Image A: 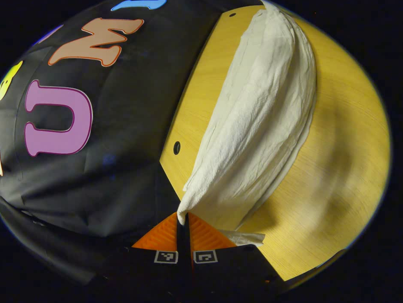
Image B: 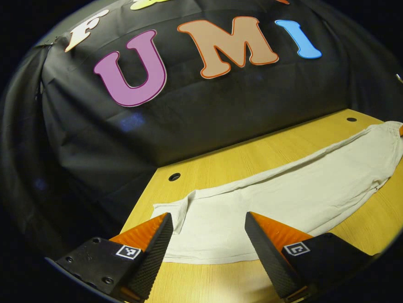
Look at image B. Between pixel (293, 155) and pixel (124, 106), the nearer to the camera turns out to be pixel (293, 155).
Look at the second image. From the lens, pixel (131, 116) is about 52cm away.
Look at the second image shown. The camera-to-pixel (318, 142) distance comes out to 39cm.
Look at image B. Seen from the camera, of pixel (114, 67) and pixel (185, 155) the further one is pixel (185, 155).
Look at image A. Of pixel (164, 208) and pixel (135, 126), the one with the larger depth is pixel (164, 208).
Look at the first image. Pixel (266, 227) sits 19cm from the camera.
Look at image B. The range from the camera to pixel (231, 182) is 38cm.
